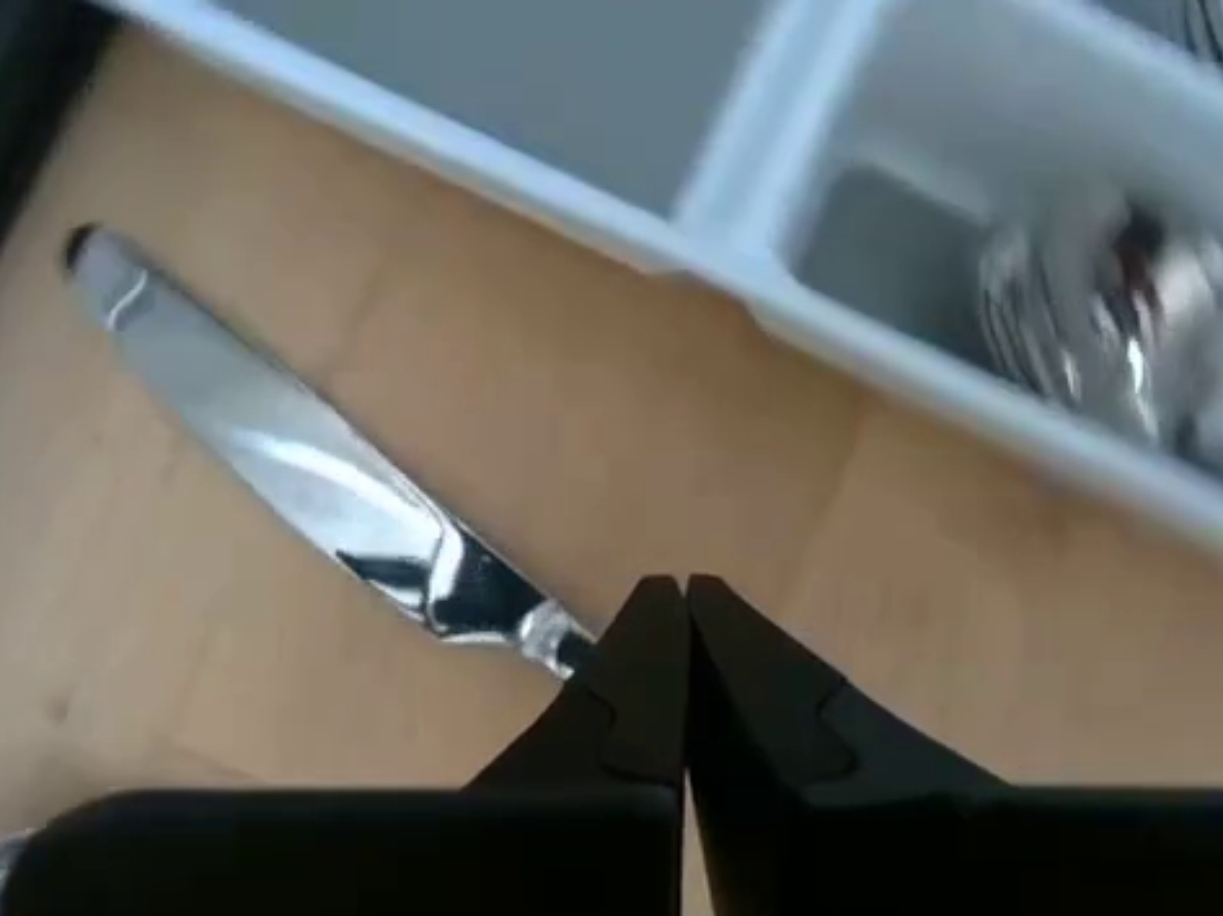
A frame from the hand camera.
To bring the silver knife seen at [296, 479] to the handle seen at [541, 630], is the motion to the right or to the left in the image?
Answer: right
To head to the silver knife seen at [296, 479], should the handle seen at [541, 630] move down or up in the image?
Answer: up
Is the handle seen at [541, 630] narrow enough for a 1 cm grip? True or false?
Answer: false
Would a finger opening of 0.9 cm be too small for the silver knife seen at [296, 479]? True or false?
Answer: true
